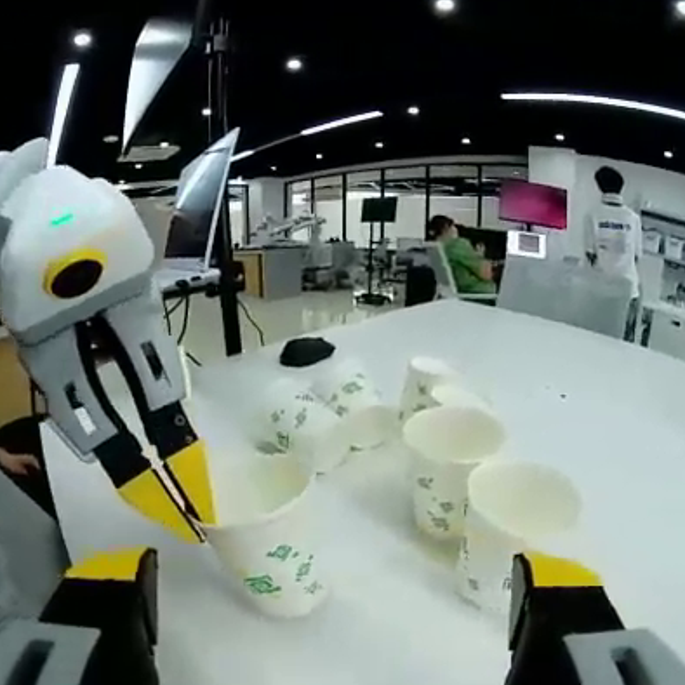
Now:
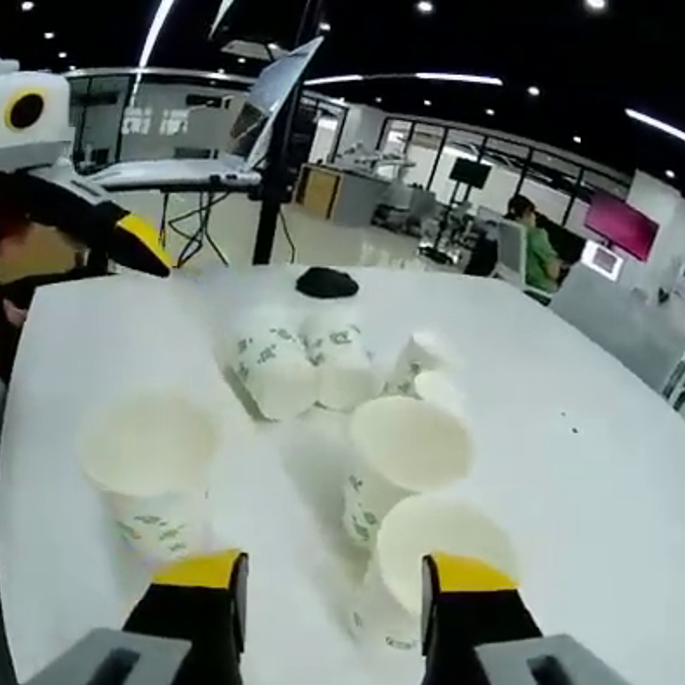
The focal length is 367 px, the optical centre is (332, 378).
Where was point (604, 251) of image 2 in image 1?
[525, 235]
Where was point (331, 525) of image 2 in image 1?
[411, 533]
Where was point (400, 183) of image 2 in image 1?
[318, 242]
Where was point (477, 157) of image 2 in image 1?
[380, 192]
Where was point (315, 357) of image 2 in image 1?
[337, 409]
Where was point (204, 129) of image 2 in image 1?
hidden
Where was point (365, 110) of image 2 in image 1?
[264, 182]
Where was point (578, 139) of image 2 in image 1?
[467, 140]
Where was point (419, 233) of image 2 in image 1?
[350, 284]
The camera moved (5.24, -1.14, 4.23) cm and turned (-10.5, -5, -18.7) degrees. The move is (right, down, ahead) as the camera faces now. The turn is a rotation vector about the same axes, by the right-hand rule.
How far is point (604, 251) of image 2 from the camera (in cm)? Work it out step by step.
Match in image 1: (525, 235)
Lens distortion: too large to triangulate
Depth ≈ 217.1 cm
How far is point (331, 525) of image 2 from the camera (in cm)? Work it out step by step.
Match in image 1: (411, 533)
Lens distortion: too large to triangulate
Depth ≈ 23.6 cm
